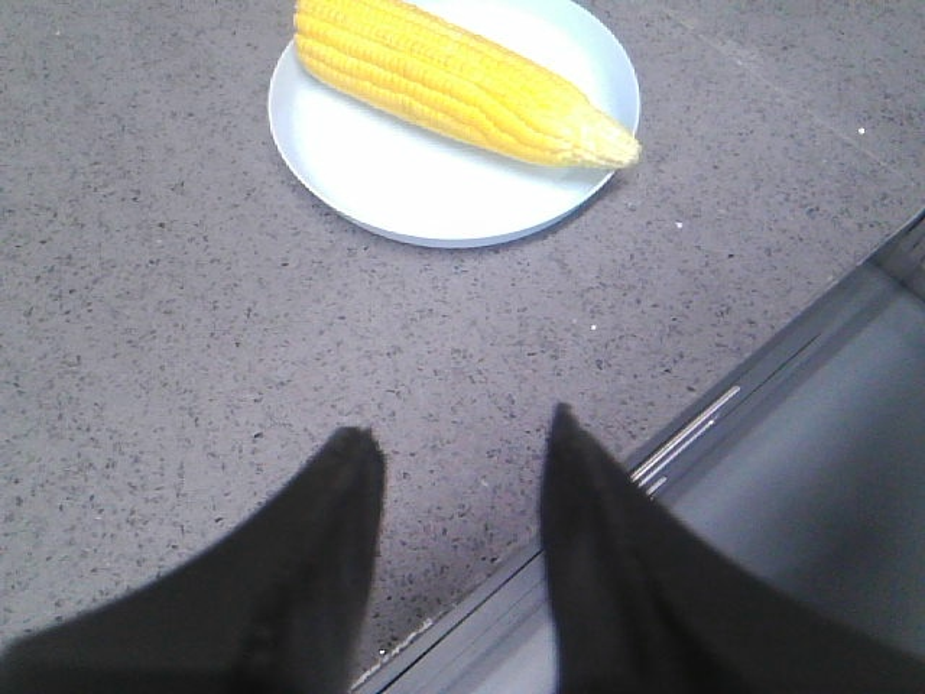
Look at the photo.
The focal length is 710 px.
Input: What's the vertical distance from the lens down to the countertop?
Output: 0.272 meters
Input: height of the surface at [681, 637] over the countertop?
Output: 0.197 meters
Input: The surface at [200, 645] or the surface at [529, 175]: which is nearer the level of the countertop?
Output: the surface at [529, 175]
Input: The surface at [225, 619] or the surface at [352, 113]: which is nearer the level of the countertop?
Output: the surface at [352, 113]
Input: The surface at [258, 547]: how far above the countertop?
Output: 0.189 meters
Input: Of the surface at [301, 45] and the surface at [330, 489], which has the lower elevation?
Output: the surface at [301, 45]
